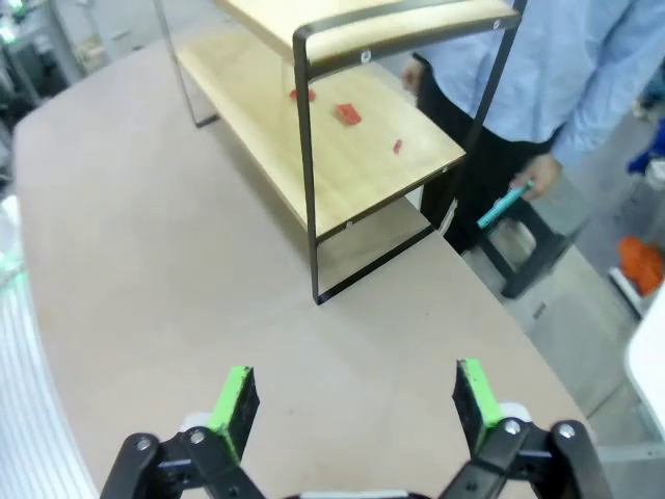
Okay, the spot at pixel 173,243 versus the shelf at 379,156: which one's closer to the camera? The shelf at 379,156.
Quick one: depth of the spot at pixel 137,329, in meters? 0.481m.
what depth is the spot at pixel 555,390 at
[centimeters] 38.7cm.
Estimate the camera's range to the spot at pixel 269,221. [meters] 0.537m.
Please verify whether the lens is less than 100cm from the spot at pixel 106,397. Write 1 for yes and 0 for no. 1
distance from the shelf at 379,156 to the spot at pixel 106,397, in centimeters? 46.2cm.
